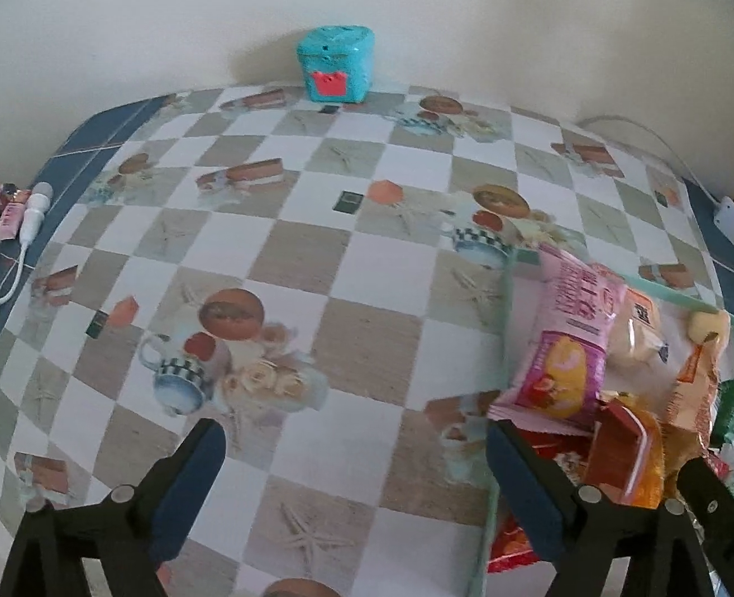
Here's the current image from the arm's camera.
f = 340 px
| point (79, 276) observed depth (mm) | 253 |
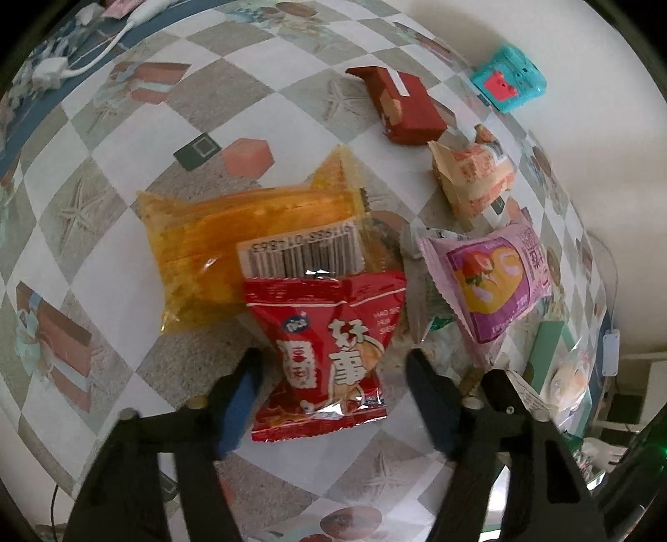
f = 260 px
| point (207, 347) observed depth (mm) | 113 |
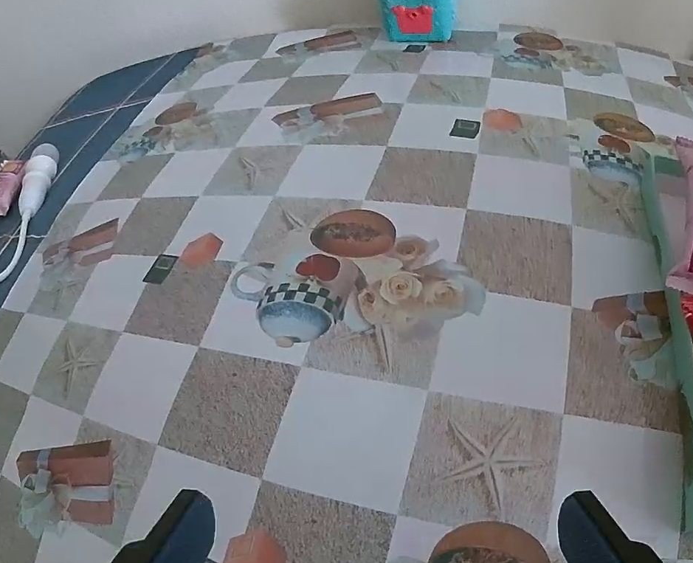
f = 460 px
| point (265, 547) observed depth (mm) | 173 |
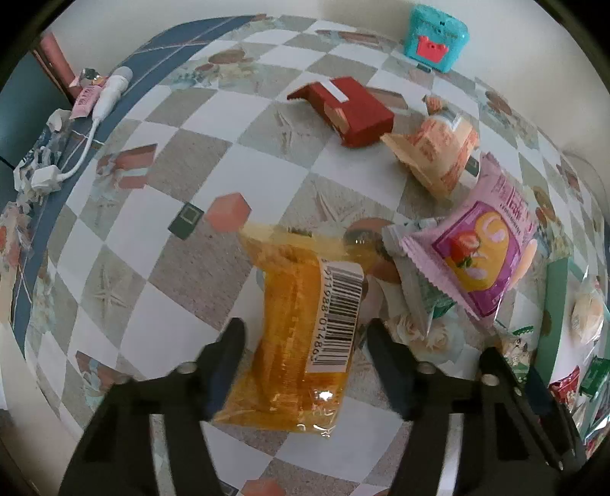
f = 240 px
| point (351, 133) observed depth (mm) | 140 |
